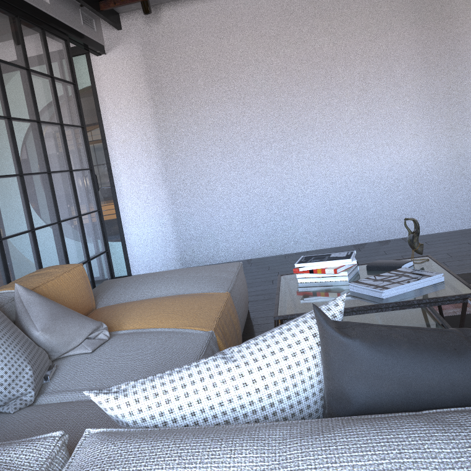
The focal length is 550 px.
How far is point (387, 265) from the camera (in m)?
2.607
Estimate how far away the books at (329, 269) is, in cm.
265.4
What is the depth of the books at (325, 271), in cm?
266.3
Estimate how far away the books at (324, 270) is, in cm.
264.0
